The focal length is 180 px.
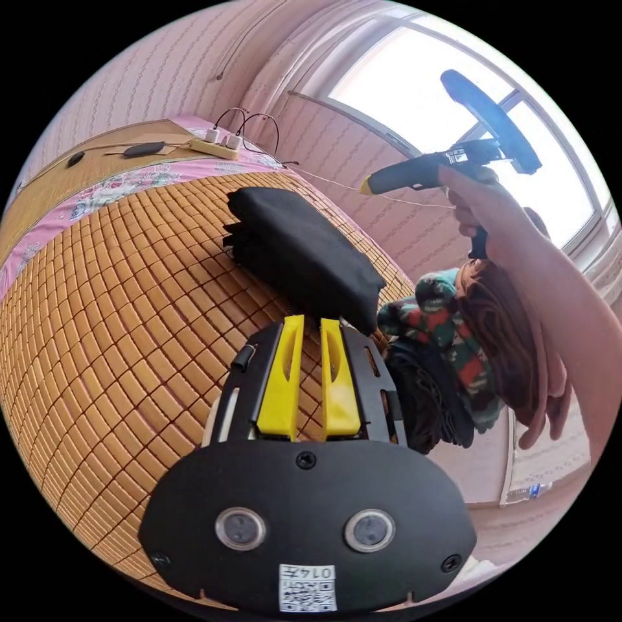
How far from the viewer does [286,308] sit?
1.143ft

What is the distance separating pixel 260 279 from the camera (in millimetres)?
347
